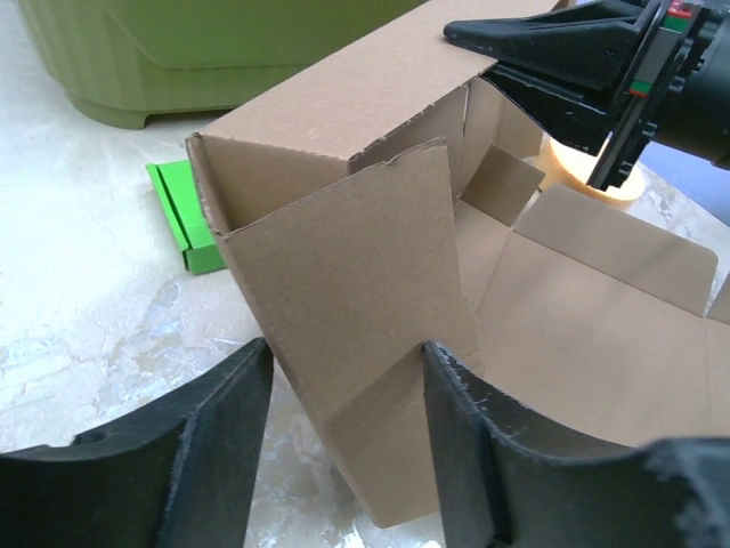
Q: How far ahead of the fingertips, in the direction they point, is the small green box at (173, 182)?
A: About 0.18 meters
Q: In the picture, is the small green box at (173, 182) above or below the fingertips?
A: Above
